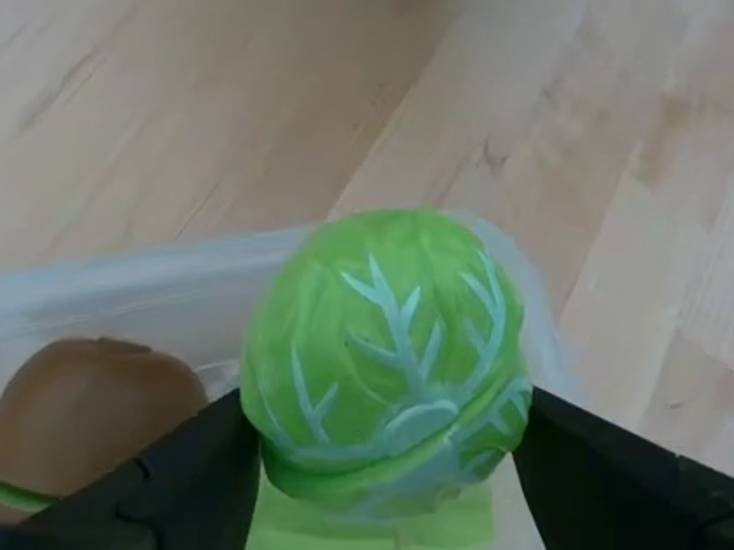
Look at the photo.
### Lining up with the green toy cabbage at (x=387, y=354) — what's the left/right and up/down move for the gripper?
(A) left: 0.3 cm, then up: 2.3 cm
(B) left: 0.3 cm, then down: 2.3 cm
(A)

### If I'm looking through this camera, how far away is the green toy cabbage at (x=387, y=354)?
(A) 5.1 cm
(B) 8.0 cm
(B)

